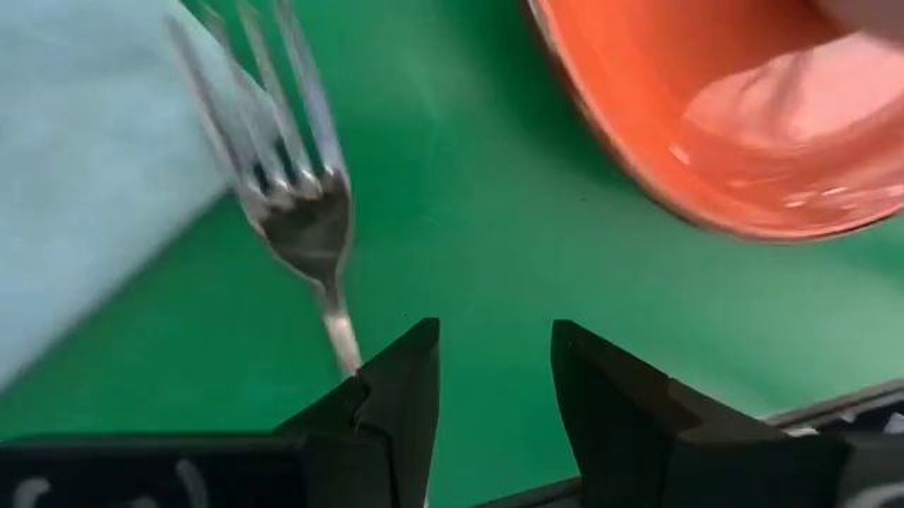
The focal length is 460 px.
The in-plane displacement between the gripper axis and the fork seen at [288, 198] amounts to 5.5 centimeters to the left and 2.8 centimeters up.
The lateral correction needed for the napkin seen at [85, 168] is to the left.
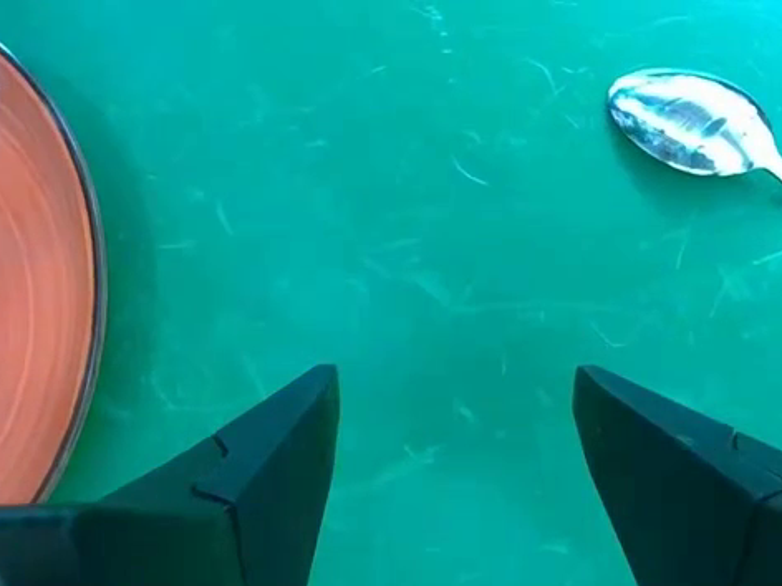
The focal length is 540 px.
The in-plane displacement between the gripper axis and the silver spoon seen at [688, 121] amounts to 9.3 centimeters to the right and 4.7 centimeters up.
